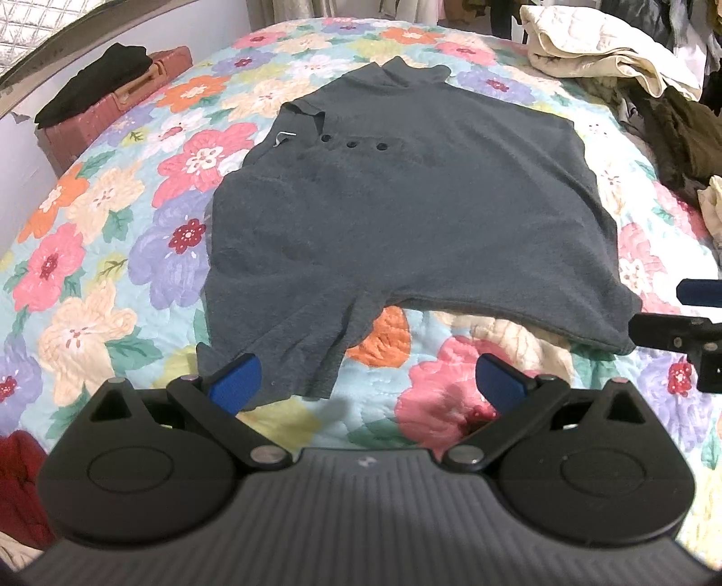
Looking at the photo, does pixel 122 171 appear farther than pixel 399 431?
Yes

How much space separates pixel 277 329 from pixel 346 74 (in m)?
0.460

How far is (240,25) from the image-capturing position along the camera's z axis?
1146 millimetres

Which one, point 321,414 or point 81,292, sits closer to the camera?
point 321,414

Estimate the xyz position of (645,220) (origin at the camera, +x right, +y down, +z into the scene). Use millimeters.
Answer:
(386, -81, 338)

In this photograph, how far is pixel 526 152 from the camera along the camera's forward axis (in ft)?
1.288

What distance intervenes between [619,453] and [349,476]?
0.057 m

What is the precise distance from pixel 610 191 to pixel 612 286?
200mm

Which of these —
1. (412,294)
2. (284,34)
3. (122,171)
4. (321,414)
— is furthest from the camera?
(284,34)

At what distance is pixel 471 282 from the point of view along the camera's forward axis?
0.907ft

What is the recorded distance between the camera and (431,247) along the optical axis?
0.301m

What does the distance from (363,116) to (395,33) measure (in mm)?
548

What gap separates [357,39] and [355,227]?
66.4 centimetres

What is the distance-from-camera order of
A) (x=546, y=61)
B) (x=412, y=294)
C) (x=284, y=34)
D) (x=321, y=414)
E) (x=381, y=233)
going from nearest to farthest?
(x=321, y=414) → (x=412, y=294) → (x=381, y=233) → (x=546, y=61) → (x=284, y=34)

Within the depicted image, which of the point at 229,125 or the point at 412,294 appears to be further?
the point at 229,125

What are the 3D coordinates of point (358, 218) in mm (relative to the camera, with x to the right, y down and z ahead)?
(-7, -59, 326)

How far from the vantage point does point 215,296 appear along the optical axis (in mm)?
282

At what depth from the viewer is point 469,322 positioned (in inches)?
10.39

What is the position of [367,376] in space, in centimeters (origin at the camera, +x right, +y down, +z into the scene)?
(0.2, 7.3, 24.5)

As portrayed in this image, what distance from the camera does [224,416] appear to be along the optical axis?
2.87 inches

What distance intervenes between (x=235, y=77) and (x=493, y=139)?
532mm

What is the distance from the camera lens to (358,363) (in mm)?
254

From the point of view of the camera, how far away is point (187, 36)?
896 mm
